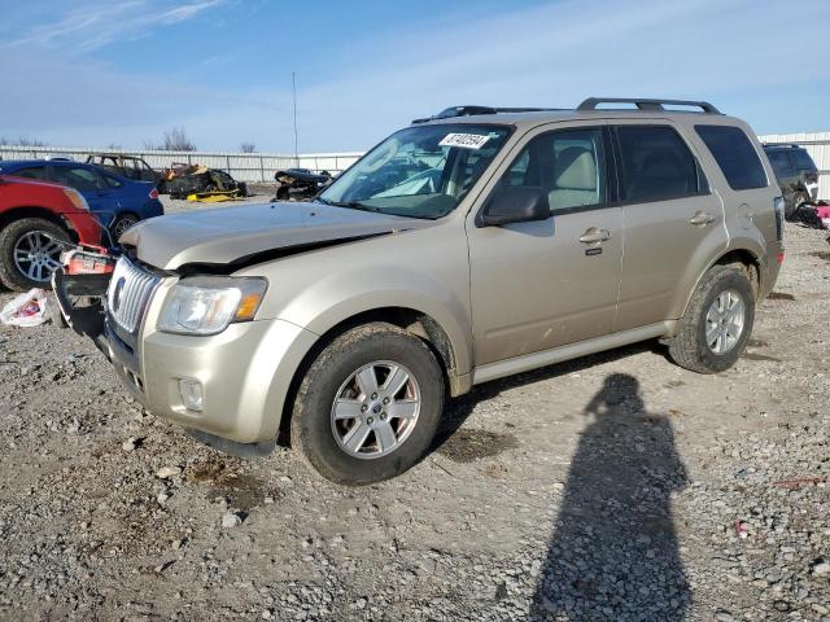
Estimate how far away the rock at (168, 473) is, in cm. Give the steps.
Edges: (155, 473), (181, 471)
Physical span: about 13.5 cm
Apparent span = sqrt((181 - 155)^2 + (473 - 471)^2) = 26 px
Focal length: about 670 px
Distance = focal length * physical span / apparent span = 670 * 13.5 / 26 = 347.9 cm
